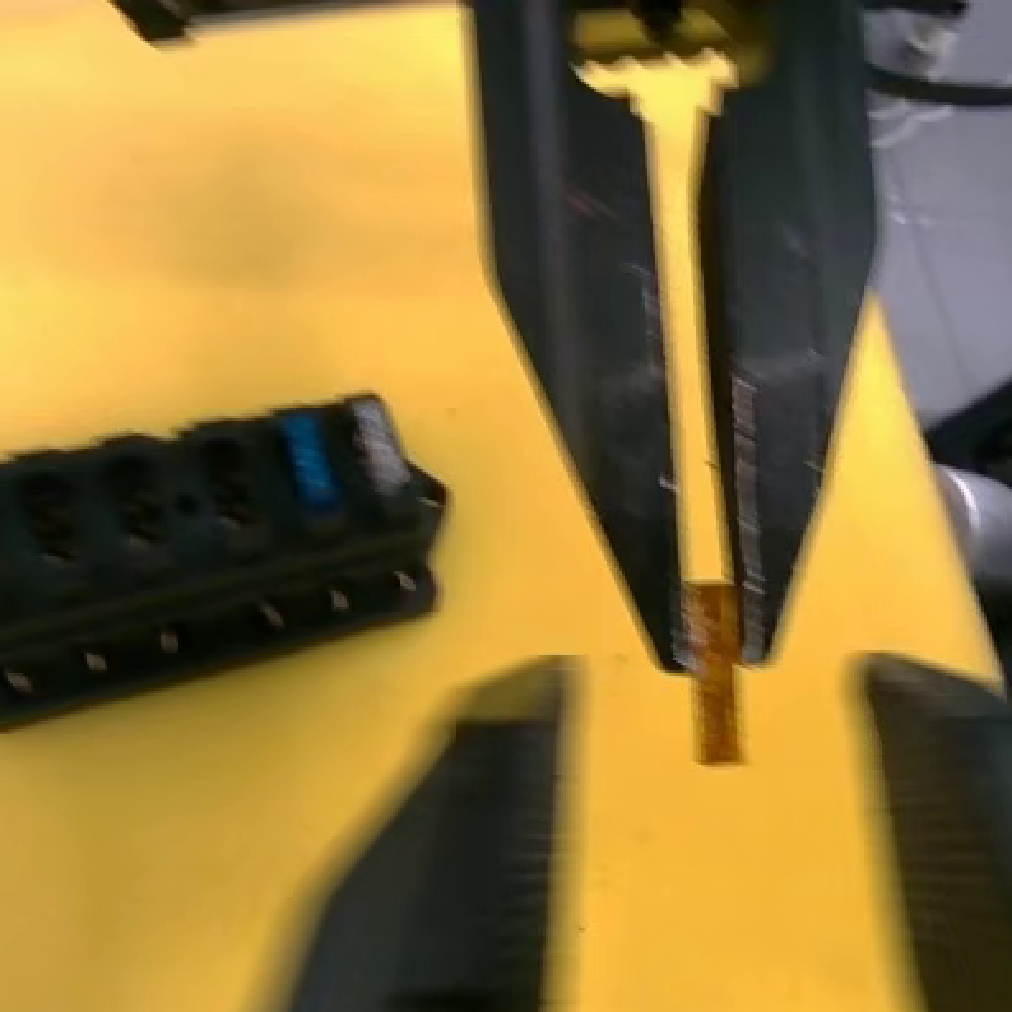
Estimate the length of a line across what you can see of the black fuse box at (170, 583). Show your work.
Real size ≈ 4.6 cm
Endpoints: (146, 436), (186, 673)
Apparent size = √((186 − 146)² + (673 − 436)²) = 240 px
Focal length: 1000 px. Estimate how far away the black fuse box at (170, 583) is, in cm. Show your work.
Distance = focal length × real size / apparent size = 1000 × 4.6 / 240 = 19.2 cm
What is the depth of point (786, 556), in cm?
9.2
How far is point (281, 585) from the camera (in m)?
0.195
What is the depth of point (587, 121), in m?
0.089
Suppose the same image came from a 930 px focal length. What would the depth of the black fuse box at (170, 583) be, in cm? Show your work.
Distance = focal length × real size / apparent size = 930 × 4.6 / 240 = 17.8 cm
